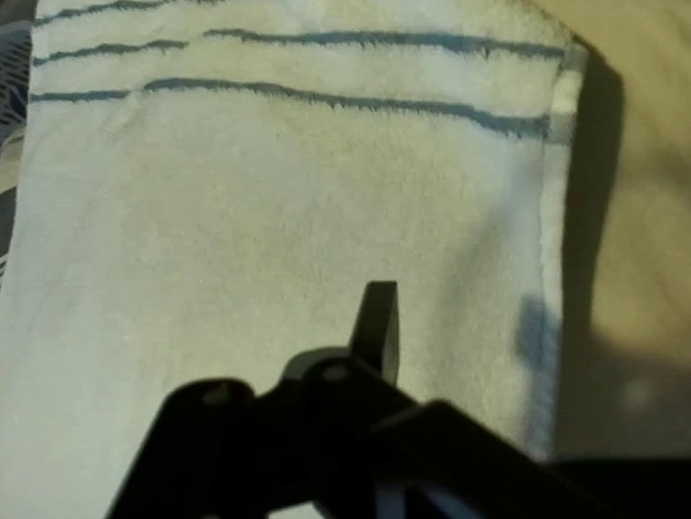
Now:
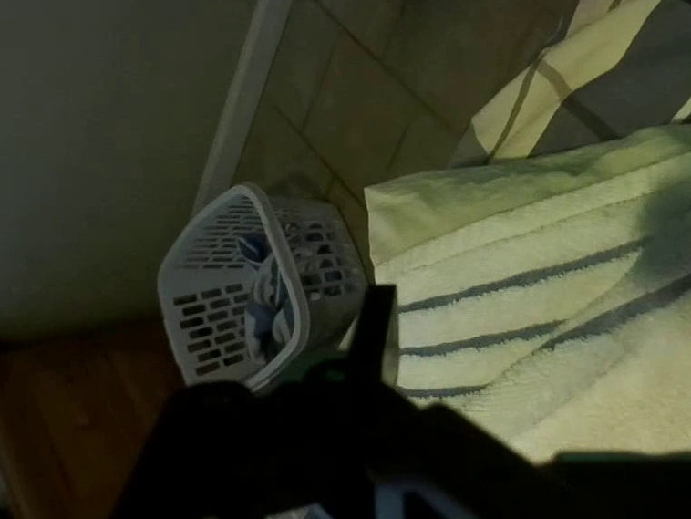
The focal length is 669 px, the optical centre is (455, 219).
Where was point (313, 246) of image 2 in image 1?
hidden
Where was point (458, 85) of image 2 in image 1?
hidden
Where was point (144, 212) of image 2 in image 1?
out of view
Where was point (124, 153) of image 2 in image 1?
out of view
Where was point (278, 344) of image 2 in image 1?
hidden
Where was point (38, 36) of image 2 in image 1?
out of view
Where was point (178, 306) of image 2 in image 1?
out of view
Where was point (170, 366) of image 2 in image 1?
out of view
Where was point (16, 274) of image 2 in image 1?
out of view
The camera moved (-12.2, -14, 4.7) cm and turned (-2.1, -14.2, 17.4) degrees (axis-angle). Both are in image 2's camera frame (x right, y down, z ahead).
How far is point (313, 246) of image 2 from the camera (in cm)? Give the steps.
Match in image 1: hidden, so can't triangulate
Estimated depth ≈ 149.1 cm
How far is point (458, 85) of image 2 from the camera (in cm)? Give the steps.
Match in image 1: hidden, so can't triangulate
Estimated depth ≈ 132.0 cm
